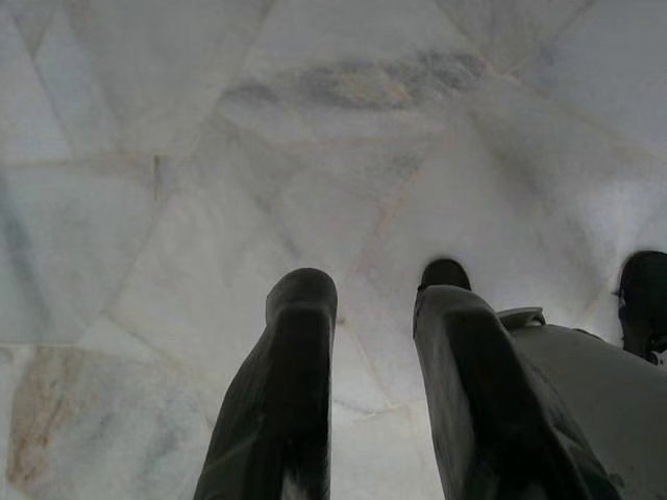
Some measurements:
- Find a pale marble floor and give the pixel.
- x=208, y=157
